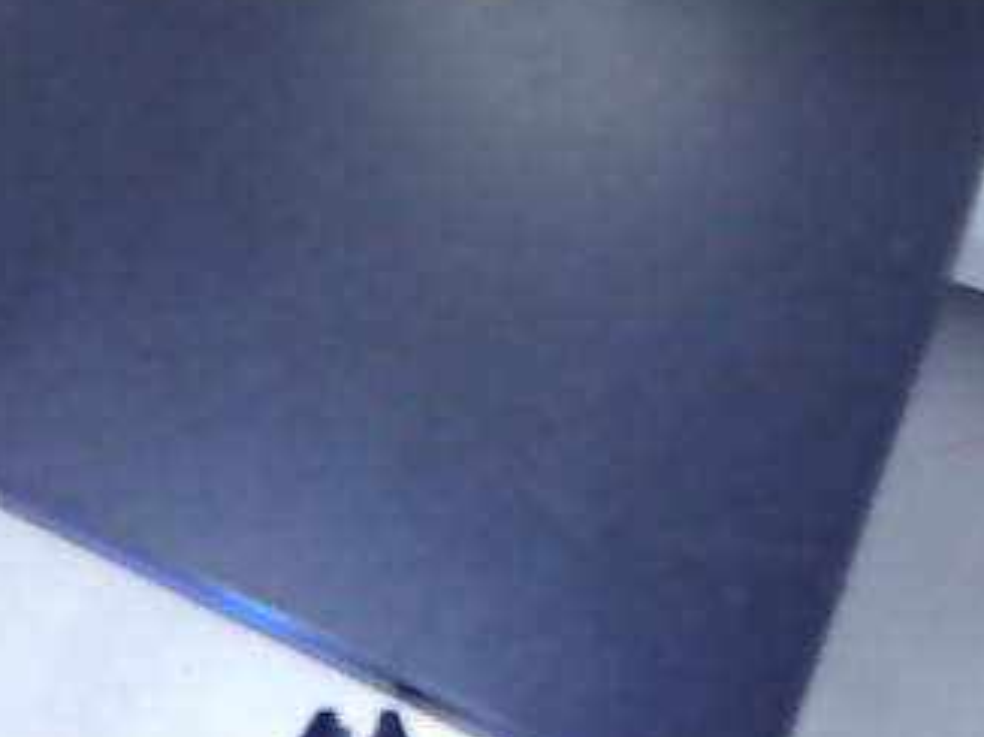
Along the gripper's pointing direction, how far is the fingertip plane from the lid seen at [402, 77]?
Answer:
0.040 meters or so.
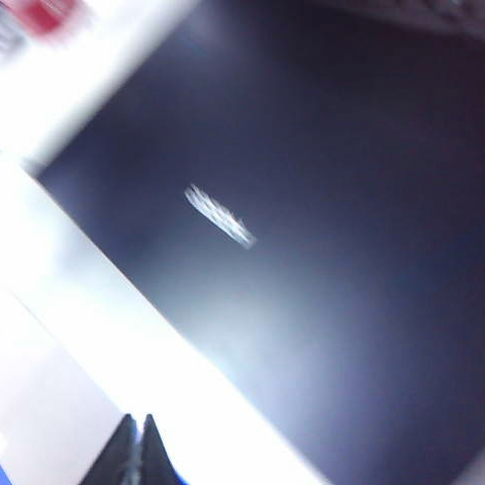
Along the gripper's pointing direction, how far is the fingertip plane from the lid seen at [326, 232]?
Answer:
0.162 meters or so.
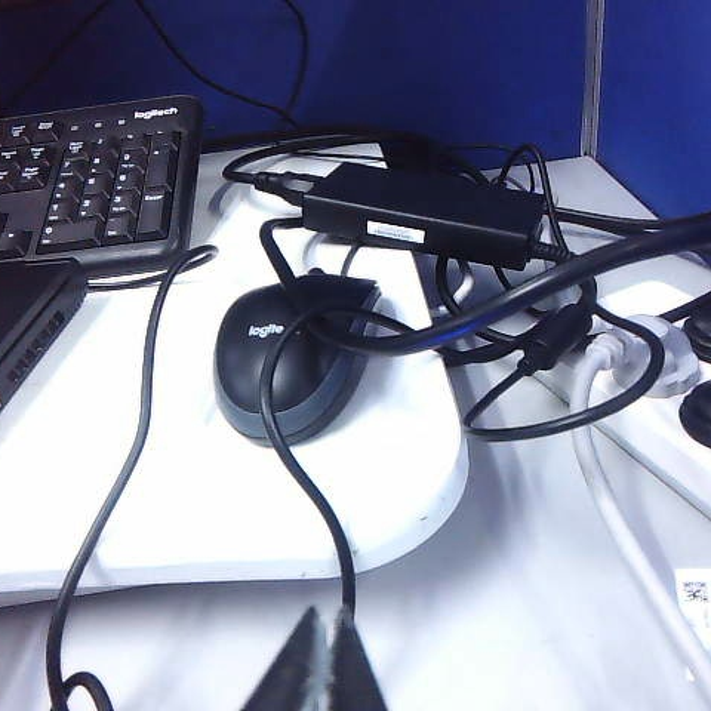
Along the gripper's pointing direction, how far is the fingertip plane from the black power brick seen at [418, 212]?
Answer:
0.291 meters or so.
